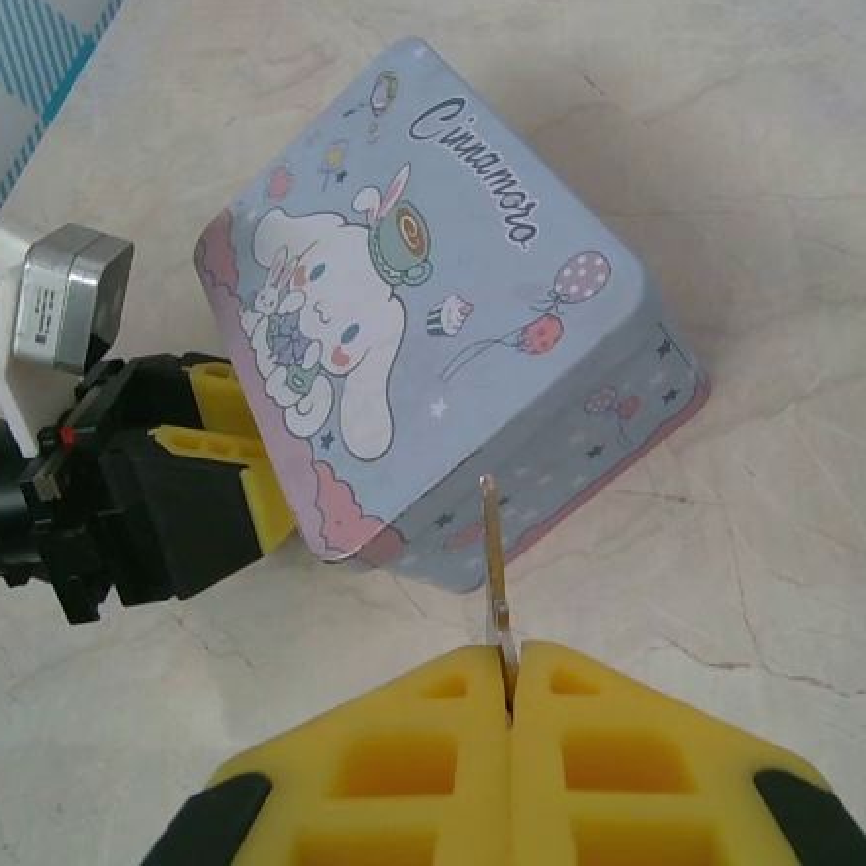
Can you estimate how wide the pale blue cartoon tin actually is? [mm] ~127 mm
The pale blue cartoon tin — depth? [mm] ~236 mm
